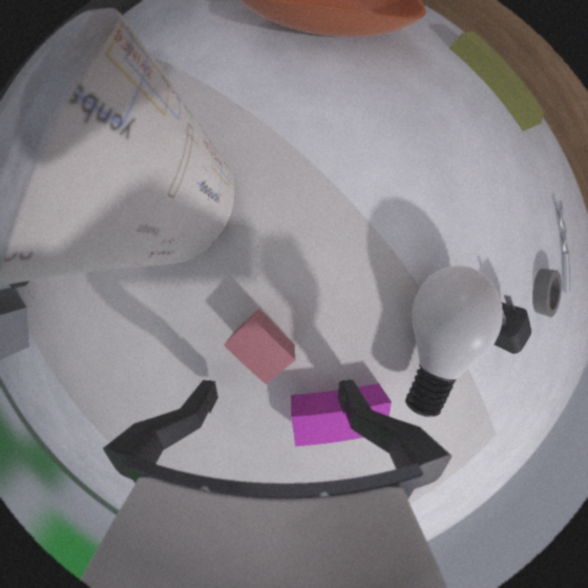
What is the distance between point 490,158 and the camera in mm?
106

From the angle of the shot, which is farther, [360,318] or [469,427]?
[469,427]

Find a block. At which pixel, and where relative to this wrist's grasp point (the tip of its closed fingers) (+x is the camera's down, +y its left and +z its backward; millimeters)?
[328,416], offset (12, -29, 10)

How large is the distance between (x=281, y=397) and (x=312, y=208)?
11.5 cm

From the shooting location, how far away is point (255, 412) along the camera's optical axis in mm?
133

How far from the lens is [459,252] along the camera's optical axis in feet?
0.39

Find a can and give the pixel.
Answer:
[121, 175]

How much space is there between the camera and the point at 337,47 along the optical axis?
92 mm

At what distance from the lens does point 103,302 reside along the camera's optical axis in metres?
0.12

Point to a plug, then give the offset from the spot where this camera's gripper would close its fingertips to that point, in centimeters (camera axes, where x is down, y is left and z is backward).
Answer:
(513, 328), offset (-3.4, -15.5, 2.6)

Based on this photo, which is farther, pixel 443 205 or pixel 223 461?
pixel 223 461

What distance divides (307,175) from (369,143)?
0.05m

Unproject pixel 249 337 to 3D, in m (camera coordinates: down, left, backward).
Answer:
(0.021, 0.021, -0.103)

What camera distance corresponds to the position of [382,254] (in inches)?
4.66

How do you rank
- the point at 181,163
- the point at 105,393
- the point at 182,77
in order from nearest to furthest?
1. the point at 181,163
2. the point at 182,77
3. the point at 105,393

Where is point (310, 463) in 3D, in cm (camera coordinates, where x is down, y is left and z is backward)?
(13.8, -1.3, -14.3)

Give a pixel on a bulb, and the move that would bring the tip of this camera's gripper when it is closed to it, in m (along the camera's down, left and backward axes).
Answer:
[450,333], offset (-0.039, -0.079, 0.040)

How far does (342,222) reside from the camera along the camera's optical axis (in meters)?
0.12

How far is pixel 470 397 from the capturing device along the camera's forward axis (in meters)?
0.14

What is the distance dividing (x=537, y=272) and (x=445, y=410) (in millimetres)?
163

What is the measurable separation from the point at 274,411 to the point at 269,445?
3.7 centimetres
